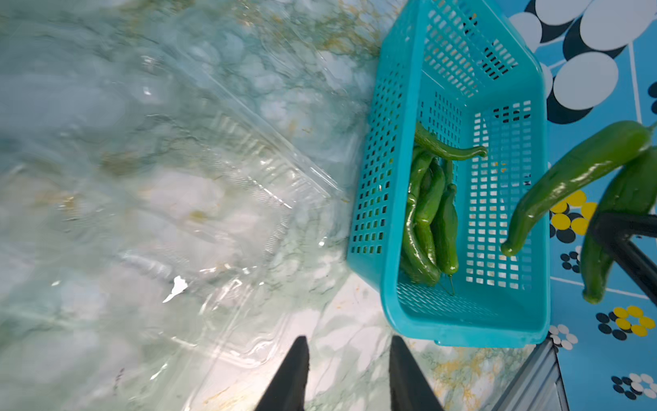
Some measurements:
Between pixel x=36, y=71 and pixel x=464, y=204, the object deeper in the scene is pixel x=464, y=204.
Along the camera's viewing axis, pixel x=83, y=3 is 19.3 cm out.
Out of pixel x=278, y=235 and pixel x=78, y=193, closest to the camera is pixel x=78, y=193.
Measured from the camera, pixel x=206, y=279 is 21.7 cm away.
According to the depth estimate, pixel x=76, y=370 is 17.7 cm from the camera.
